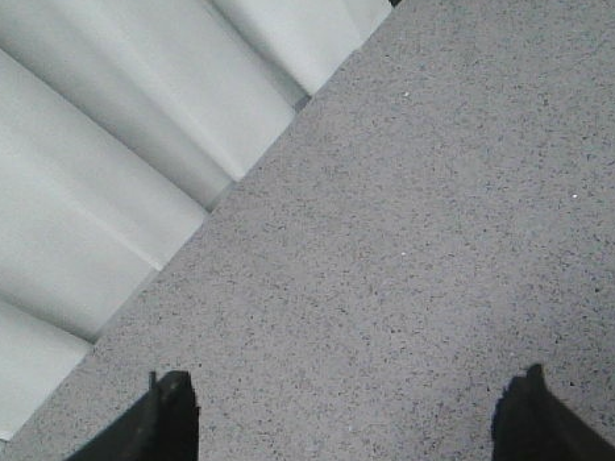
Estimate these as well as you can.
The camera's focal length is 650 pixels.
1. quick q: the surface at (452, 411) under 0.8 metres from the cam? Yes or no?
Yes.
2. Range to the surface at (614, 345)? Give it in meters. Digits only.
0.402
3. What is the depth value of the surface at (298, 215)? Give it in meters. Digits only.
0.569
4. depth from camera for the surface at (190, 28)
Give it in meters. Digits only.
0.529
